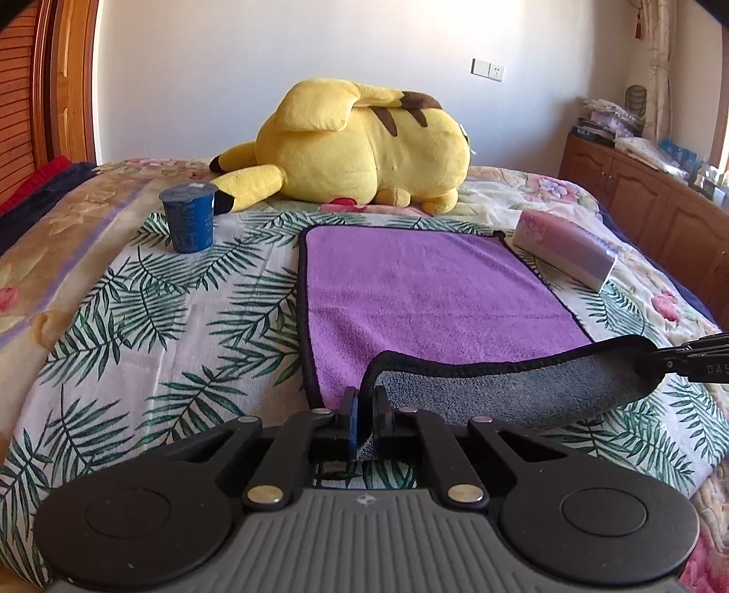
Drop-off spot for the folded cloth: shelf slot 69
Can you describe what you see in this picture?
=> A purple and grey cloth with black edging is partly lifted above a leaf-patterned bed, with a yellow plush toy, a blue cup and a pink pack around it.
With the leaf-print bedspread at (136, 329) as zero, what's the depth of the yellow plush toy at (359, 146)?
=> 26.4 centimetres
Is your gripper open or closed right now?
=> Closed
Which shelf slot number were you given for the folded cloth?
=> Slot 69
distance camera the spot at pixel (326, 481)
=> 16.0 centimetres
